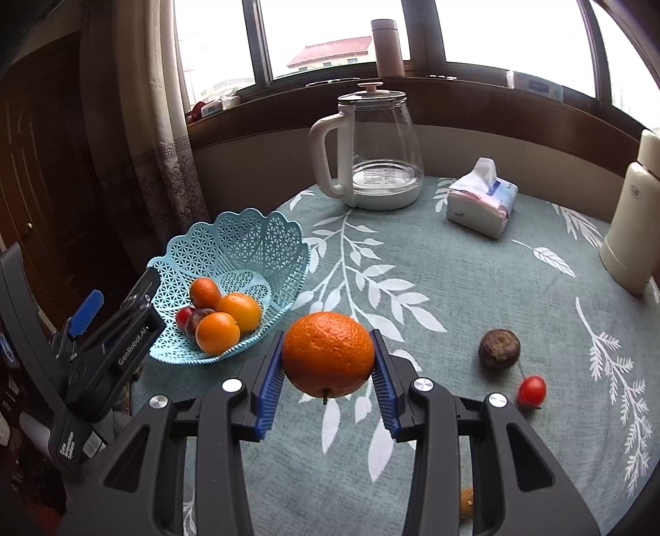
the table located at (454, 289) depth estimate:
0.249 metres
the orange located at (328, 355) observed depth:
0.091 metres
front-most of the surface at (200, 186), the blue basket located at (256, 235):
The blue basket located at (256, 235)
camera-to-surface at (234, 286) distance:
0.295 metres
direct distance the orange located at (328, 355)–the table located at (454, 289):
0.209 metres
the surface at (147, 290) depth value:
0.151 metres
